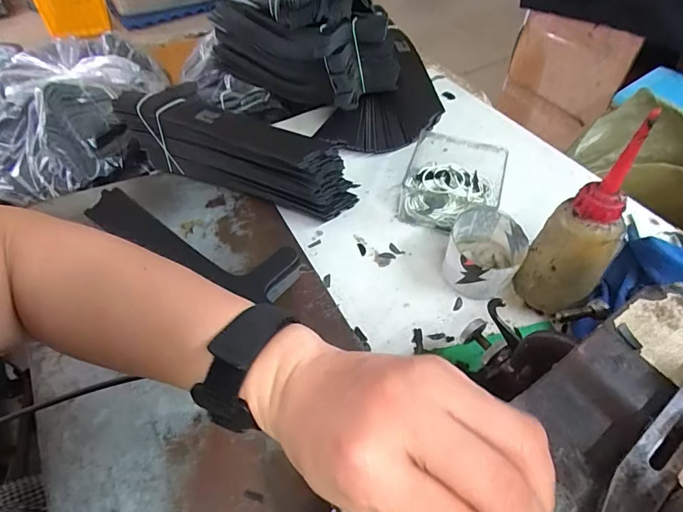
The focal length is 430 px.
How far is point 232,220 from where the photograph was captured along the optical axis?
1.520ft

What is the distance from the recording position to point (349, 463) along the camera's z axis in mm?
143

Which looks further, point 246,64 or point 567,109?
point 567,109

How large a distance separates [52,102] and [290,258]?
1.197 ft

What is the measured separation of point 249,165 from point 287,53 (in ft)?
0.612

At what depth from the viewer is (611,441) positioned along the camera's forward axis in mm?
204

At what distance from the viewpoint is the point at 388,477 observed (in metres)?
0.141

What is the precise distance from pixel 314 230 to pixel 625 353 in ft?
1.003

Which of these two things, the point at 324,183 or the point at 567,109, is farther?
the point at 567,109

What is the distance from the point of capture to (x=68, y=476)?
1.029 feet

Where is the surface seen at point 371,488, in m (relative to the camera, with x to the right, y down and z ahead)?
(0.010, 0.075, 0.140)

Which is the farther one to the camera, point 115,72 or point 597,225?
point 115,72

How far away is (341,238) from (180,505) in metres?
0.273

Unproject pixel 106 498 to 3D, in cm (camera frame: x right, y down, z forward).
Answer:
(-16.6, 17.1, 30.6)

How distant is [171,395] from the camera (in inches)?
13.89

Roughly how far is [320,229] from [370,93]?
192 millimetres

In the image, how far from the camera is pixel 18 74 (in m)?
0.589

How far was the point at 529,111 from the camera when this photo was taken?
5.284 feet

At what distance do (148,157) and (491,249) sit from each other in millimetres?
413

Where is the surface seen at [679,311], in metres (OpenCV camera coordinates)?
(0.189, 0.031, 0.243)

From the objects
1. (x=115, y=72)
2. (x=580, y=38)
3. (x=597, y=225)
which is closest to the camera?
(x=597, y=225)

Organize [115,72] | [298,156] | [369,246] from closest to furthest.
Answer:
[298,156]
[369,246]
[115,72]

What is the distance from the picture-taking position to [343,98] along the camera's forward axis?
1.642 feet
